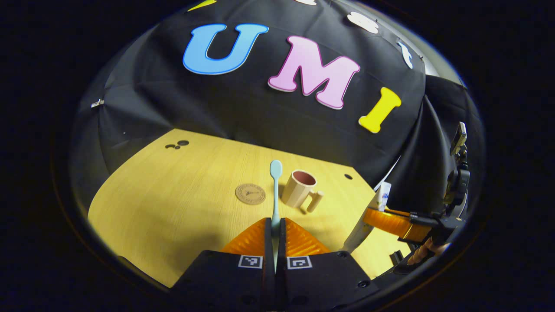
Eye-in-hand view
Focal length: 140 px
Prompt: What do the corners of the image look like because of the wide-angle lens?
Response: The corners are black, leaving a rounded view in the middle.

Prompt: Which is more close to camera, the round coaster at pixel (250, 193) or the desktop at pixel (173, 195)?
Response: desktop

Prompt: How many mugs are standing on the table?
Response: One mug

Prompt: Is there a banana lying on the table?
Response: No, there is no banana on the table.

